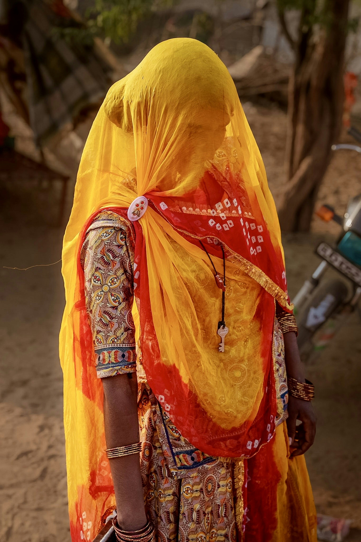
Work out how far the patterned sleeve is from the camera's viewpoint. [meters]
Answer: 1.14 m
Tell me how far into the scene the embroidered sleeve cuff sits, measured from the camera. [meters]
Answer: 1.14 m
What's the depth of the yellow veil in this frame? [meters]
Answer: 1.20 m
dist the embroidered sleeve cuff located at x=115, y=360 to the yellow veil located at x=177, y=282? [meters]
Answer: 0.16 m
How far away from the viewer does the surface at x=198, y=366 sit? [meters]
Answer: 1.22 m
